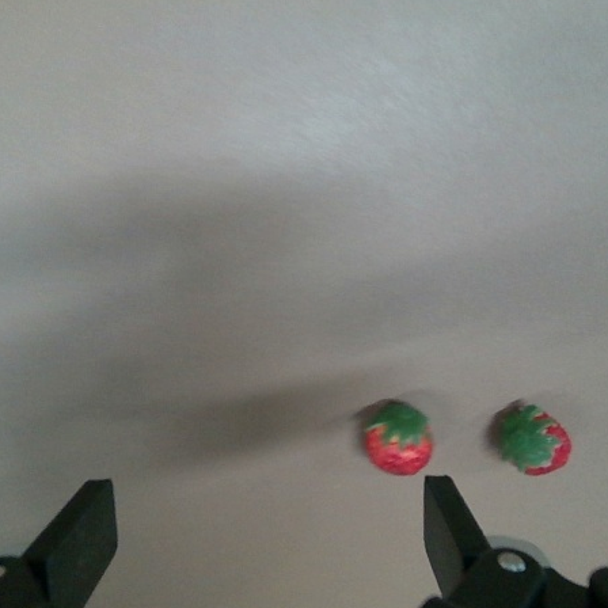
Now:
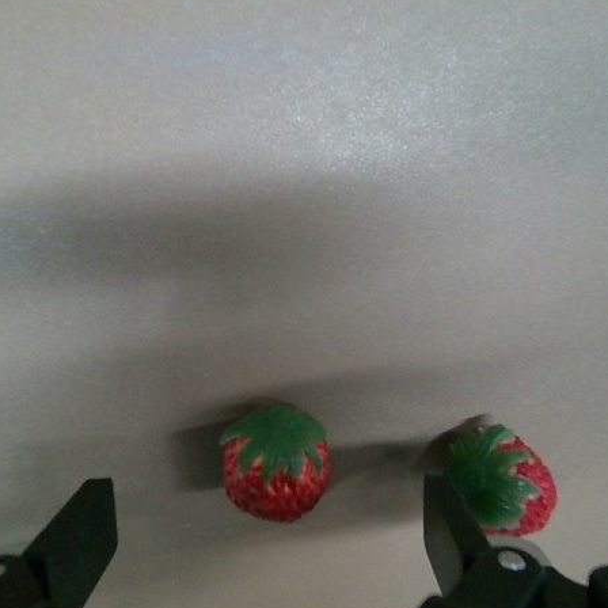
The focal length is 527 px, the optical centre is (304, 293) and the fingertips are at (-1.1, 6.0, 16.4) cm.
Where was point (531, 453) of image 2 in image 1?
[554, 420]
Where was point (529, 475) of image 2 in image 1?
[555, 433]
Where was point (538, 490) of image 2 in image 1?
[560, 442]
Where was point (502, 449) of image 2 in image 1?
[537, 419]
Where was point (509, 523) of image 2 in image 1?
[543, 463]
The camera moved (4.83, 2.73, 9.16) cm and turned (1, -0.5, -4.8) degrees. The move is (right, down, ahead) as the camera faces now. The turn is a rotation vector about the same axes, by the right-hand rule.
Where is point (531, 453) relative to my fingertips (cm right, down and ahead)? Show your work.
In image 1: (554, 420)
Lens distortion: small, but the shift is too small to rely on once the turn is undone
Estimated depth: about 15.1 cm
Right of the camera = (x - centre x) * depth / focal length = (531 - 304) * 15.1 / 527 = 6.5 cm
Down from the camera = (y - centre y) * depth / focal length = (453 - 293) * 15.1 / 527 = 4.6 cm
From the fingertips = (right, down, depth) - fingertips = (6.5, 4.6, 15.1) - (-1.1, 6.0, 16.4) = (7.6, -1.4, -1.3) cm
Is that point where the fingertips would close? no
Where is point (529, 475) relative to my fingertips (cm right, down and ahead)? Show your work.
In image 1: (555, 433)
Lens distortion: small
Without the rotation = (555, 433) rotated by (-1, 0.5, 4.8) degrees = (549, 464)
Parallax in x = 549 - 529 = 20 px
Pixels from centre = 549 - 304 = 245 px
Depth = (focal length * move right - pixels from centre * move ahead) / parallax = (527 * 4.83 - 245 * 9.16) / 20 = (2545.41 - 2244.2) / 20 = 301.21 / 20 = 15.1 cm
Right of the camera = (x - centre x) * depth / focal length = (529 - 304) * 15.1 / 527 = 6.4 cm
Down from the camera = (y - centre y) * depth / focal length = (475 - 293) * 15.1 / 527 = 5.2 cm
From the fingertips = (right, down, depth) - fingertips = (6.4, 5.2, 15.1) - (-1.1, 6.0, 16.4) = (7.5, -0.8, -1.3) cm
Is that point where the fingertips would close? no
